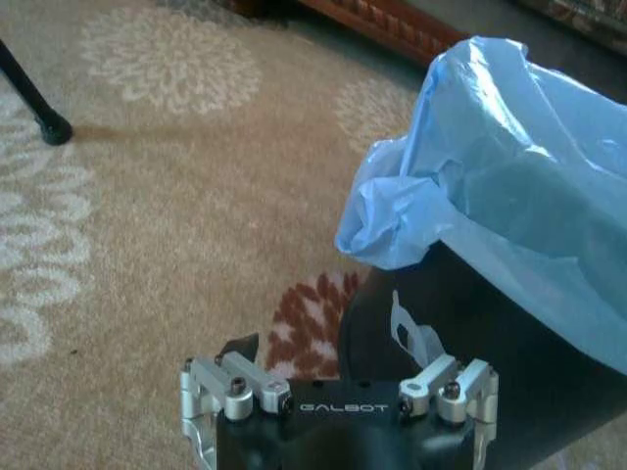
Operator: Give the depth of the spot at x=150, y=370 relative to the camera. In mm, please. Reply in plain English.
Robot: The depth of the spot at x=150, y=370 is 304 millimeters.
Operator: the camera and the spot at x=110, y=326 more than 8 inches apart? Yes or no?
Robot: yes
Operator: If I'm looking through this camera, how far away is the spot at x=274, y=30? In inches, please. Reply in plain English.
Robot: From where the picture was taken, the spot at x=274, y=30 is about 33.7 inches away.
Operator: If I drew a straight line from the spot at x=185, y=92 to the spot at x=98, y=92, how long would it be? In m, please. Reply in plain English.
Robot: The straight-line distance between the spot at x=185, y=92 and the spot at x=98, y=92 is 0.133 meters.
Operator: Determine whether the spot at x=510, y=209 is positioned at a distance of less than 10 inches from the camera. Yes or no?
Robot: yes
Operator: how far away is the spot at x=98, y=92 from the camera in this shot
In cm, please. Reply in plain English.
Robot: The depth of the spot at x=98, y=92 is 49.6 centimeters.
